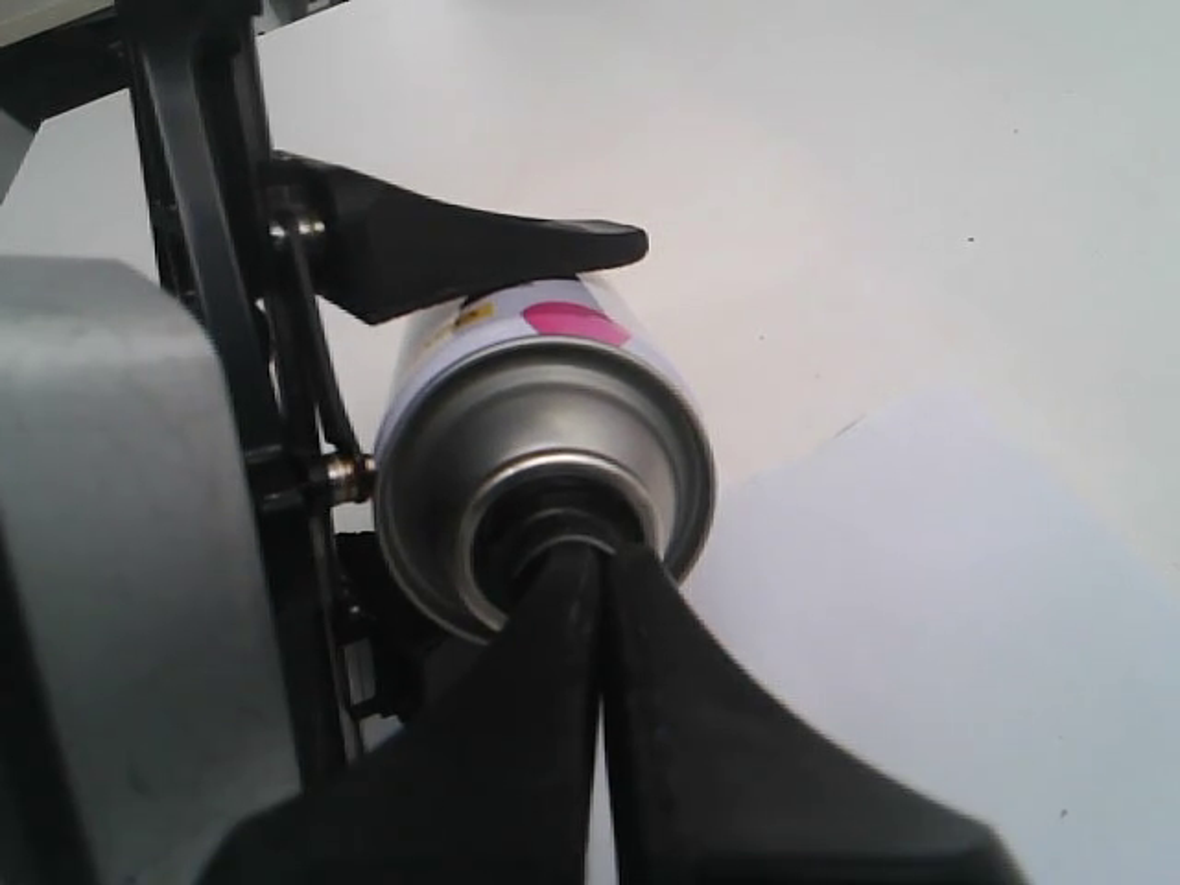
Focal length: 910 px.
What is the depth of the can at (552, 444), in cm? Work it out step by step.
Physical size ≈ 5.1 cm
Edge pixels: (375, 501), (691, 400)
Size in pixels = sqrt((691 - 375)^2 + (501 - 400)^2) = 332 px
Distance = focal length * physical size / size in pixels = 910 * 5.1 / 332 = 14.0 cm
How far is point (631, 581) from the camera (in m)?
0.103
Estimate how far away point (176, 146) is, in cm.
12.8
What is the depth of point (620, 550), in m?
0.114
